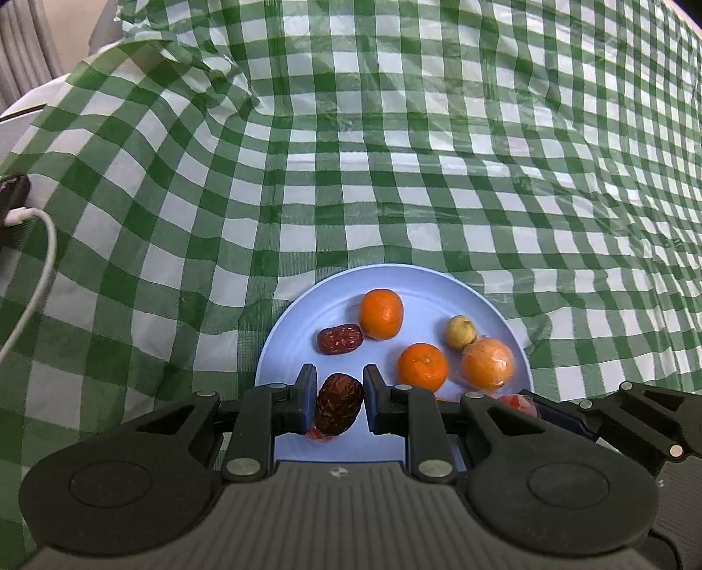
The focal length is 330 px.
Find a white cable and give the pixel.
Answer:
[52,249]

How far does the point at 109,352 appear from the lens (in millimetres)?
154

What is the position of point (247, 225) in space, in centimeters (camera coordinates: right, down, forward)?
(-8.7, -6.3, 29.1)

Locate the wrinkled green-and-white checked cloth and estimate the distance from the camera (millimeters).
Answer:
[394,176], 351 millimeters

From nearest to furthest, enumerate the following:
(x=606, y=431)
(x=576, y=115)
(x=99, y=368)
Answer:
(x=606, y=431)
(x=99, y=368)
(x=576, y=115)

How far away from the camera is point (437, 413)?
0.273 feet

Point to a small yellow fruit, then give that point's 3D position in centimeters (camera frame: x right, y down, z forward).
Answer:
(460,332), at (8.9, 2.9, 23.1)

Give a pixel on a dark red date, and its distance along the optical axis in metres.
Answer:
(339, 411), 0.124 metres

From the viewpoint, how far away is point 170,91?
0.247 meters

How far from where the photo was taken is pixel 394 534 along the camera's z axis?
0.136 feet

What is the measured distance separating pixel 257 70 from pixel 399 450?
1.487 feet

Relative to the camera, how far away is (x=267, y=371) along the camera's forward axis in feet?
0.687

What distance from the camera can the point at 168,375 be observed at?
192mm

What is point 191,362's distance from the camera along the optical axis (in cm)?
21.4

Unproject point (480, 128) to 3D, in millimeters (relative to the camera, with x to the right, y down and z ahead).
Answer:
(195, -231, 386)

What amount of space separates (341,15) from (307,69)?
0.094 meters

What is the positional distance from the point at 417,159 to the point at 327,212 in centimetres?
14.4

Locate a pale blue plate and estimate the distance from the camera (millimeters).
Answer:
(299, 324), 235 millimeters

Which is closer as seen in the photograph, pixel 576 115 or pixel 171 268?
pixel 171 268

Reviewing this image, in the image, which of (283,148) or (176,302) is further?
(283,148)

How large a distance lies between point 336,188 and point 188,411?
0.962 ft

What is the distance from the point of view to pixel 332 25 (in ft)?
1.042
